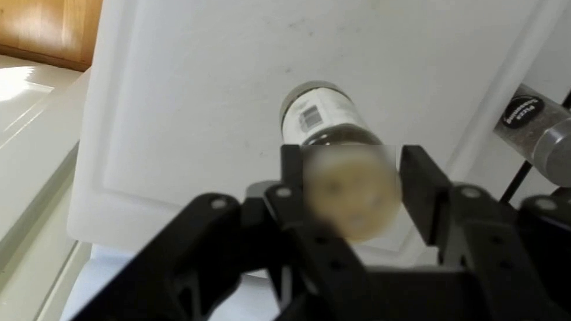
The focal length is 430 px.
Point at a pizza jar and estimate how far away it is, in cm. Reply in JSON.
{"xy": [551, 135], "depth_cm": 28.0}
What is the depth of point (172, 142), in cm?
30.7
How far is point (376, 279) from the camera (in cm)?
8.9
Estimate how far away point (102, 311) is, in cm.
8.2
